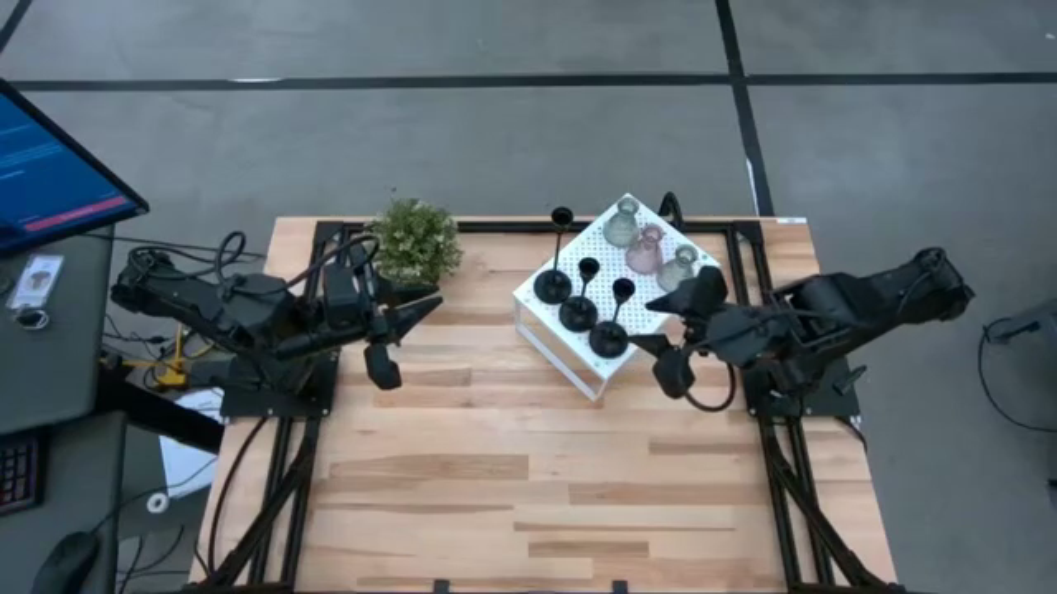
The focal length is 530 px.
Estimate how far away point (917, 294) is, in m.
0.612
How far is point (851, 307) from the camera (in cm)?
57.3
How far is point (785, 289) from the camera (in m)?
0.598
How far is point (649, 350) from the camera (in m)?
0.718
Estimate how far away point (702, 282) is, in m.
0.642
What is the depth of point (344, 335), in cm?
61.1
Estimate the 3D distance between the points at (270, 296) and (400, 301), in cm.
15.8
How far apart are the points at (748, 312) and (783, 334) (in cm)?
5.2
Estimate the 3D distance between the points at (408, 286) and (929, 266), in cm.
63.2
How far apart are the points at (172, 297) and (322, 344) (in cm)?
21.6
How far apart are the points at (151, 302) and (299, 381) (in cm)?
25.8
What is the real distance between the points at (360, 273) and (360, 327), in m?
0.080
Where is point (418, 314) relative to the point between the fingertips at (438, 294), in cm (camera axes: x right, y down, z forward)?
-2.2, 2.4, -1.0
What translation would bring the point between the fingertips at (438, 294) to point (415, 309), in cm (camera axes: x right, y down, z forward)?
-2.4, 1.8, -1.8
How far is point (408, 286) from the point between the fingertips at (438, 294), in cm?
3.7
